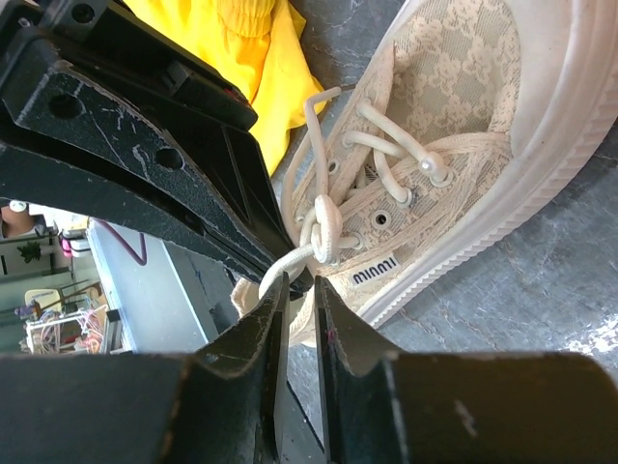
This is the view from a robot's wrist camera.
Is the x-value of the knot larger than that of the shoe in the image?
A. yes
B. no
B
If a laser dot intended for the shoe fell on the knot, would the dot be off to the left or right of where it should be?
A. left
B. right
A
